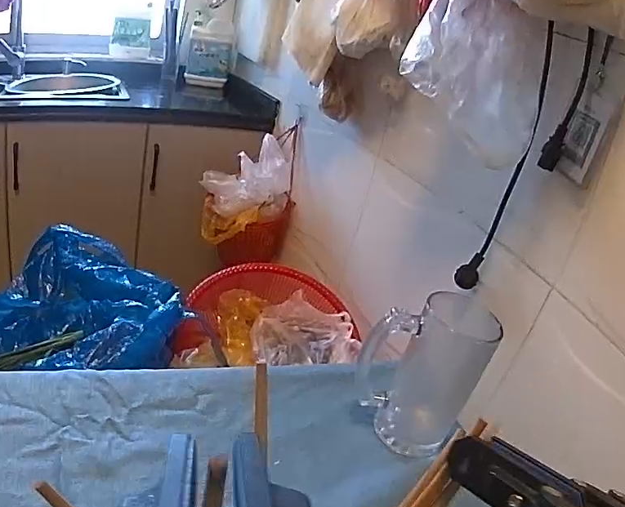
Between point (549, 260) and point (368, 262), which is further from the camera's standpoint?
point (368, 262)

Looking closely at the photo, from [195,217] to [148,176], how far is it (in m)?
0.186

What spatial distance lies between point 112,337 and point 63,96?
0.868m

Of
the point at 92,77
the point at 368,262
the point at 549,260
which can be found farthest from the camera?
the point at 92,77

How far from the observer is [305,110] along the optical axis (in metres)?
1.197

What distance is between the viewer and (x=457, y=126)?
60.2 centimetres

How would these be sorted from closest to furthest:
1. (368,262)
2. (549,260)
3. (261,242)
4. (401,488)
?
(401,488) → (549,260) → (368,262) → (261,242)

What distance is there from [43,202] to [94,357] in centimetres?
78.4

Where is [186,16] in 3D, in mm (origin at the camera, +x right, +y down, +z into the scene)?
(-393, -829, 1561)

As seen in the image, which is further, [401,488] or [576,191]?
[576,191]

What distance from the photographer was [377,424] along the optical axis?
49.4cm

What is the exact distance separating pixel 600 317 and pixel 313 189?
75.3cm

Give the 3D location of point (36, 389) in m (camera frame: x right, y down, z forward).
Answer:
(-0.255, 0.124, 0.404)

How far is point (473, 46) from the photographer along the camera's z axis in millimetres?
581

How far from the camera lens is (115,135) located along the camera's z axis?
1.192m

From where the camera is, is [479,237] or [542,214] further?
[479,237]

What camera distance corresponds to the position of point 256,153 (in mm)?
1376

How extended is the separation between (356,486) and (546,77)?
522mm

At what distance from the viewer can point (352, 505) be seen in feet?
1.301

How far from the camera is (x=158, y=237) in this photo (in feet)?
4.507

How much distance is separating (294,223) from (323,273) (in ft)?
0.639

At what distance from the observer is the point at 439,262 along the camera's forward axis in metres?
0.775

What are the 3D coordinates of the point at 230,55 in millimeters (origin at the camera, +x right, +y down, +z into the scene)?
(-249, -675, 1591)
